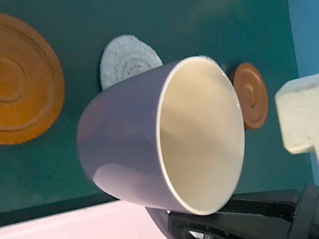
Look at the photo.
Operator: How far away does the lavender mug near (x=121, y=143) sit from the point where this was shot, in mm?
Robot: 174 millimetres
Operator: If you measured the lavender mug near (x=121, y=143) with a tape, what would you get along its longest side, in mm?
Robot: 113 millimetres
